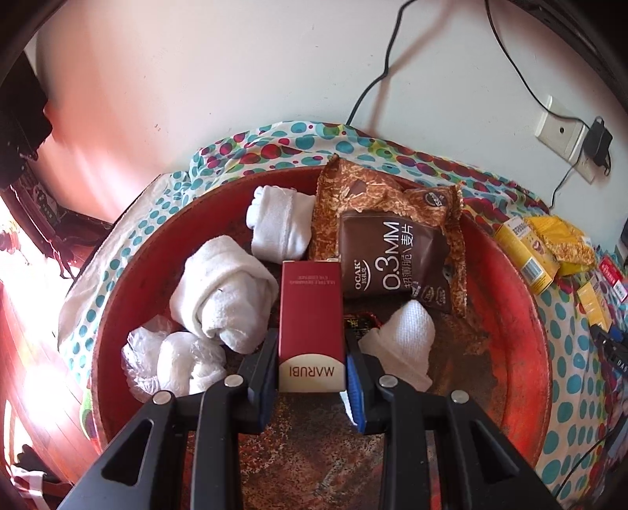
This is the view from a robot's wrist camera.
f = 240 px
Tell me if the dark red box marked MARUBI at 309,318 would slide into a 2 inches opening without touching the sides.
Yes.

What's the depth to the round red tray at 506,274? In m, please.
0.158

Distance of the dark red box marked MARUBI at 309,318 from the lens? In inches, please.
4.0

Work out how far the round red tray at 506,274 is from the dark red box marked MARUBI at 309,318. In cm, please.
18.0

